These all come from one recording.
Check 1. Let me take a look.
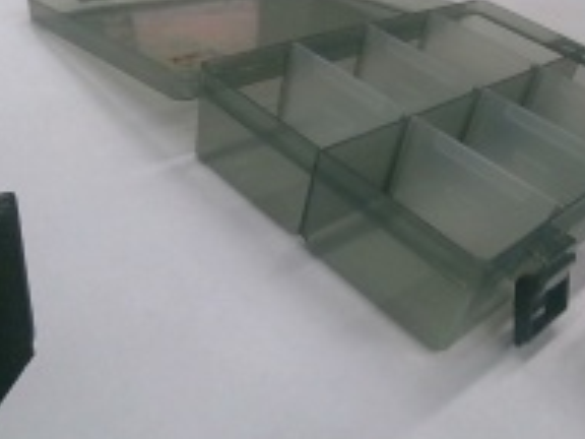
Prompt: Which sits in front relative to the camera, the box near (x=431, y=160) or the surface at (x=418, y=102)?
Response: Pretty sure it's the box near (x=431, y=160).

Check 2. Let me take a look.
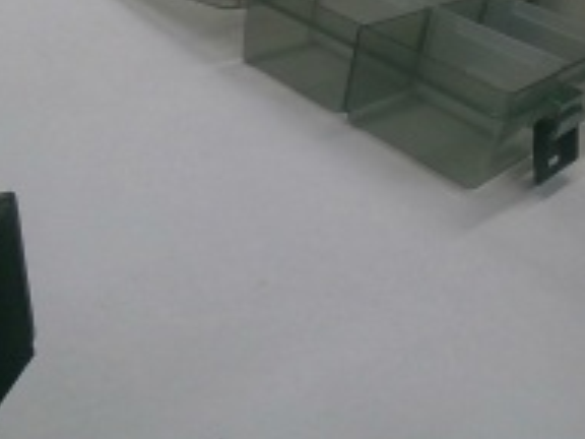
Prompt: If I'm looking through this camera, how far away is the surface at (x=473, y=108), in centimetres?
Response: Depth: 22.4 centimeters.

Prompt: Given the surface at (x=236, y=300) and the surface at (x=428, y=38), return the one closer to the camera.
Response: The surface at (x=236, y=300), I think.

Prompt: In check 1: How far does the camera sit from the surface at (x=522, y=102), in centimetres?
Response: 30.1 centimeters or so.

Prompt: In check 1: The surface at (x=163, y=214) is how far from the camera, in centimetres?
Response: It's 23.8 centimeters away.

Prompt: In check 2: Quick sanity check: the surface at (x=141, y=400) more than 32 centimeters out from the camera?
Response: No

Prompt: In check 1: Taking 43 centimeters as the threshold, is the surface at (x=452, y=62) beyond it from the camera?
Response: No

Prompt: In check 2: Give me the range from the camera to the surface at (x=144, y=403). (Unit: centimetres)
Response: Close to 15.3 centimeters.

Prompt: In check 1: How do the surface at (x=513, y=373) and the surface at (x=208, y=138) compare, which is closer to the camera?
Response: The surface at (x=513, y=373), it seems.

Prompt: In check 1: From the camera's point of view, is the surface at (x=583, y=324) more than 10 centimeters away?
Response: Yes

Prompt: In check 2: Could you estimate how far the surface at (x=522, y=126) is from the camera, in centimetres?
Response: Maybe 23.6 centimeters.

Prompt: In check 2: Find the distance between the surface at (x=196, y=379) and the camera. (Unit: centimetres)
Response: Estimated at 16.1 centimeters.

